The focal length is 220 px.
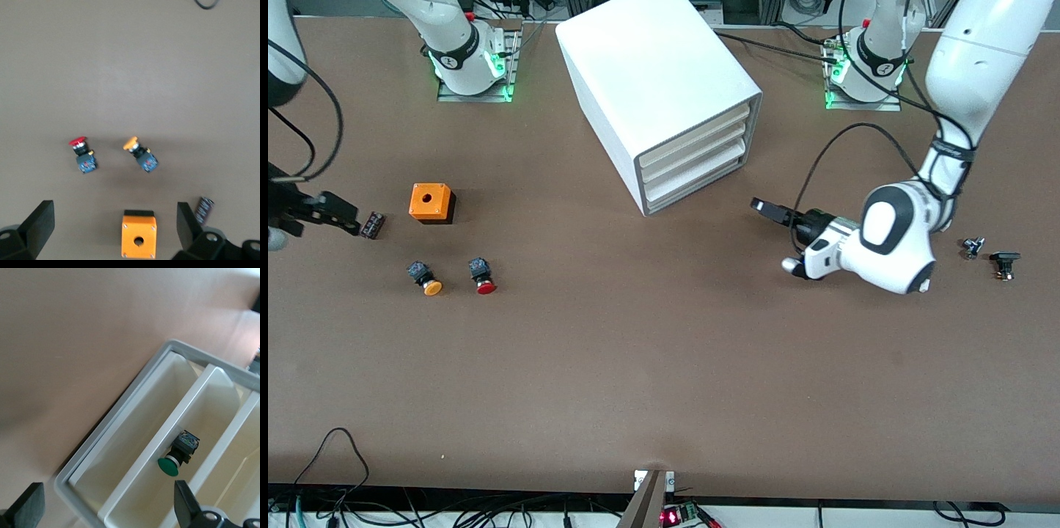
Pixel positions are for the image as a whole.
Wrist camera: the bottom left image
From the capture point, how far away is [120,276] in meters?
0.210

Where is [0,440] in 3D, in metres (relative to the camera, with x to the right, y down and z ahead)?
(-0.123, 0.040, 0.203)

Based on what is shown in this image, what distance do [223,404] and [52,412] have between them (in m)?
0.267

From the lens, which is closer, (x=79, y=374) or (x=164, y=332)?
(x=79, y=374)

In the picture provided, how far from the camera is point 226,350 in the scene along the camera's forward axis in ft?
2.346

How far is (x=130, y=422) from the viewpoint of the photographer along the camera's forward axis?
0.340 m

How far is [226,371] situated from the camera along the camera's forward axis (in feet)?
1.029

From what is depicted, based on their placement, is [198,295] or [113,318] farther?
[198,295]

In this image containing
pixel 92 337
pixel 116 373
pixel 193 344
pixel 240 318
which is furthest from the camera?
pixel 240 318

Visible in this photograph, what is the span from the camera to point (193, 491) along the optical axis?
259 mm

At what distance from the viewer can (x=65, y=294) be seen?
175 mm

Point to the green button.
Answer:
[177, 458]

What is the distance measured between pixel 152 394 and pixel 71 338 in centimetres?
17.8

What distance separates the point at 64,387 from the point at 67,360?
0.105 feet

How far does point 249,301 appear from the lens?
0.599 metres

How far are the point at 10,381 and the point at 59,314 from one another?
0.068m

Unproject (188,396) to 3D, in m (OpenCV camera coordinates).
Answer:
(0.081, -0.002, 0.310)

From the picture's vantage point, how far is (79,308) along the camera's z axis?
0.193m
